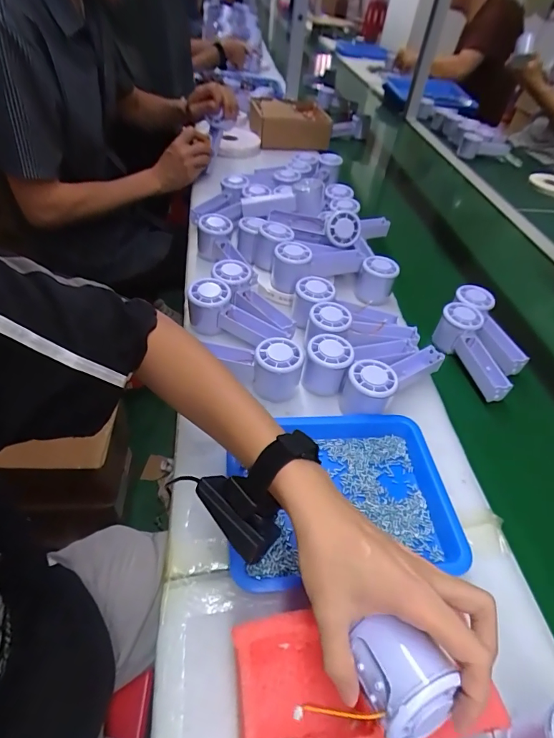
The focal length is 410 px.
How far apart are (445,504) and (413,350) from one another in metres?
0.204

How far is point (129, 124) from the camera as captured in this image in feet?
3.268

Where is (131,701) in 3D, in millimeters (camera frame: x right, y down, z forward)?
(-190, 434, 534)

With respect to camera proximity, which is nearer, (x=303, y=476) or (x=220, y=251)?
(x=303, y=476)

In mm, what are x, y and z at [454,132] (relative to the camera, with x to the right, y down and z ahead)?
(539, -720, 1248)

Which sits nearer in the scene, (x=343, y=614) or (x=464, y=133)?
(x=343, y=614)

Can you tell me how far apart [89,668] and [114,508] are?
0.563m

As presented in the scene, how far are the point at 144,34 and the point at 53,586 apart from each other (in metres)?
1.203

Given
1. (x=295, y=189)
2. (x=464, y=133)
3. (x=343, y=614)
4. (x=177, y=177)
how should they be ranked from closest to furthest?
(x=343, y=614) < (x=295, y=189) < (x=177, y=177) < (x=464, y=133)

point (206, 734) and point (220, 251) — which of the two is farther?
point (220, 251)

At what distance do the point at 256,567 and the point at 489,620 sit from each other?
7.20 inches

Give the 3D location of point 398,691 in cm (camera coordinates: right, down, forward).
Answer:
(7.0, 18.5, 23.5)

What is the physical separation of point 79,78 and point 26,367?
2.344 ft

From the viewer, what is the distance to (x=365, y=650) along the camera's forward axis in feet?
0.848

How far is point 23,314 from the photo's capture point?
275mm

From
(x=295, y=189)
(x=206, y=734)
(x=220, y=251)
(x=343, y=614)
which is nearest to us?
(x=343, y=614)

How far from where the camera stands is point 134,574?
536mm

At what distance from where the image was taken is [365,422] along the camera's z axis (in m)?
0.471

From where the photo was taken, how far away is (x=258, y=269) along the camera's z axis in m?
0.655

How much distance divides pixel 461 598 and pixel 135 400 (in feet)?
3.832

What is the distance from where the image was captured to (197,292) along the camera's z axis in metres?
0.539

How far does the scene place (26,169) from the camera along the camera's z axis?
69.7 cm

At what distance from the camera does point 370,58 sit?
1.965m
